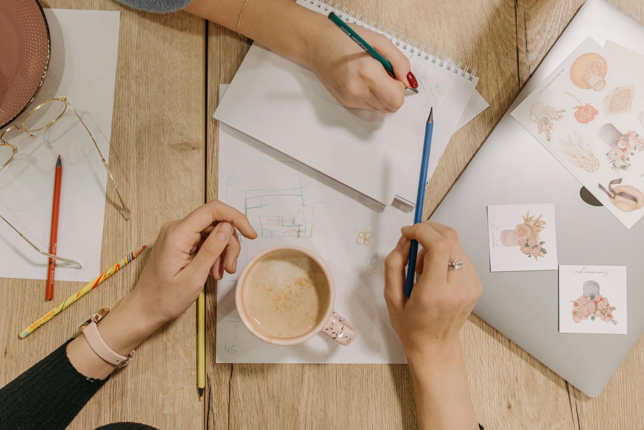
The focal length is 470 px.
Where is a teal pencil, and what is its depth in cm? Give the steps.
Location: (363, 44)
Endpoints: (329, 13), (417, 93)
Span in the image = sqrt((417 - 329)**2 + (93 - 13)**2) = 119 px
True span ~ 11.3 cm
Depth = focal length * true span / span in the image = 470 * 11.3 / 119 = 44.6 cm
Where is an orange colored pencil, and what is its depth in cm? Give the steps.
Location: (54, 230)
Endpoints: (49, 299), (59, 155)
Span in the image = sqrt((59 - 49)**2 + (299 - 155)**2) = 144 px
True span ~ 15.2 cm
Depth = focal length * true span / span in the image = 470 * 15.2 / 144 = 49.6 cm
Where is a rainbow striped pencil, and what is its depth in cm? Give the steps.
Location: (80, 293)
Endpoints: (19, 336), (145, 245)
Span in the image = sqrt((145 - 19)**2 + (336 - 245)**2) = 155 px
True span ~ 16.3 cm
Depth = focal length * true span / span in the image = 470 * 16.3 / 155 = 49.4 cm
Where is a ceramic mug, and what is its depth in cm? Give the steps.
Location: (325, 323)
Endpoints: (240, 275), (355, 337)
Span in the image = sqrt((355 - 240)**2 + (337 - 275)**2) = 131 px
True span ~ 12.3 cm
Depth = focal length * true span / span in the image = 470 * 12.3 / 131 = 44.1 cm
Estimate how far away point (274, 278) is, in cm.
45.9
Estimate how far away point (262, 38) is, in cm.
51.5
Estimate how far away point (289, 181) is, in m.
0.513
